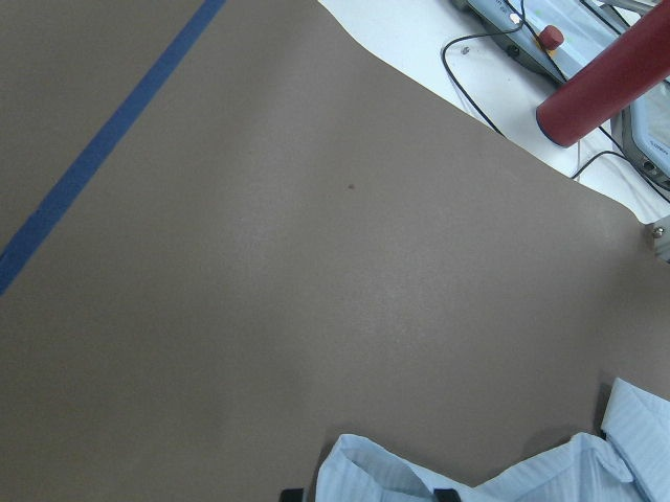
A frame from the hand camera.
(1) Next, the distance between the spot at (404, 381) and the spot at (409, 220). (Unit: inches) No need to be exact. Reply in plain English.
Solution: Straight-line distance, the spot at (404, 381) to the spot at (409, 220): 4 inches.
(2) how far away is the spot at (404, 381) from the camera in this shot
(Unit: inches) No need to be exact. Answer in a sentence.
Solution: The picture puts the spot at (404, 381) at a depth of 10 inches.
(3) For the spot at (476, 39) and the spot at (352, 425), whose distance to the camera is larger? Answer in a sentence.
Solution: Between the spot at (476, 39) and the spot at (352, 425), the more distant from the lens is the spot at (476, 39).
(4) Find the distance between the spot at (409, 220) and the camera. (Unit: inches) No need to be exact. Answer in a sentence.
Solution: The spot at (409, 220) has a depth from the camera of 12 inches.
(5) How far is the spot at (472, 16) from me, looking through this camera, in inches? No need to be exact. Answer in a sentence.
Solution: The z-distance from the camera to the spot at (472, 16) is 25 inches.
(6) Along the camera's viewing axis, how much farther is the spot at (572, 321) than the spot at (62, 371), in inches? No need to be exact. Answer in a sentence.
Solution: Depth-wise, the spot at (572, 321) exceeds the spot at (62, 371) by 5 inches.
